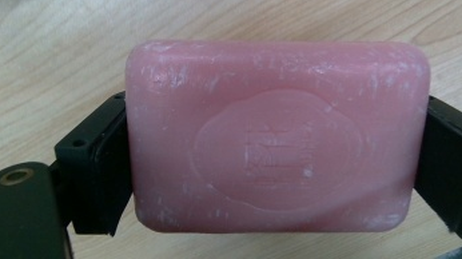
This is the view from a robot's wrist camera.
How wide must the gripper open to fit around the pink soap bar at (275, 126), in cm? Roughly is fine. roughly 5 cm
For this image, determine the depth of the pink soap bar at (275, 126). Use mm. roughly 67 mm
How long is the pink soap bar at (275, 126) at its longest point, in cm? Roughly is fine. roughly 7 cm
